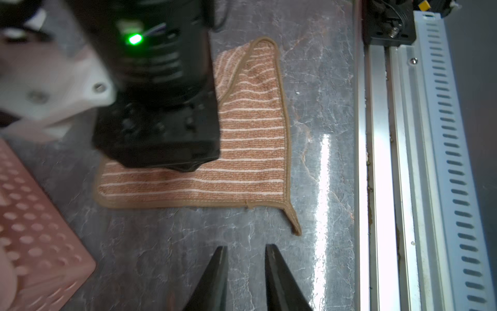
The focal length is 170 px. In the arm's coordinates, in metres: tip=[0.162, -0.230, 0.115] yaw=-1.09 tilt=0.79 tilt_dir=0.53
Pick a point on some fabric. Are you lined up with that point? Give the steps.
Fabric: at (247, 178)
Where the gripper would land if it went straight down: (251, 233)
Error right in the picture ≈ -0.006 m
Error up in the picture ≈ 0.058 m
Picture right, in the arm's axes = (cos(yaw), sin(yaw)) = (cos(-1.09), sin(-1.09)) = (0.462, -0.887)
Picture up, in the arm's axes = (-sin(yaw), cos(yaw)) = (0.887, 0.462)
Move = error right * picture right + error up * picture up = -0.006 * (0.462, -0.887) + 0.058 * (0.887, 0.462) = (0.049, 0.032) m
Target = tip + move = (0.162, -0.230) + (0.049, 0.032) = (0.211, -0.198) m
Distance to move = sqrt(0.049^2 + 0.032^2) = 0.059 m
Lined up (within 0.02 m)? 0.059 >= 0.02, so no
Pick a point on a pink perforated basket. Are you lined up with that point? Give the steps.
Pink perforated basket: at (47, 263)
Where the gripper would land if it went straight down: (251, 233)
Error right in the picture ≈ -0.177 m
Error up in the picture ≈ -0.018 m
Picture right, in the arm's axes = (cos(yaw), sin(yaw)) = (cos(-1.09), sin(-1.09)) = (0.462, -0.887)
Picture up, in the arm's axes = (-sin(yaw), cos(yaw)) = (0.887, 0.462)
Move = error right * picture right + error up * picture up = -0.177 * (0.462, -0.887) + (-0.018) * (0.887, 0.462) = (-0.098, 0.149) m
Target = tip + move = (0.162, -0.230) + (-0.098, 0.149) = (0.064, -0.081) m
Distance to move = sqrt((-0.098)^2 + 0.149^2) = 0.178 m
Lined up (within 0.02 m)? 0.178 >= 0.02, so no
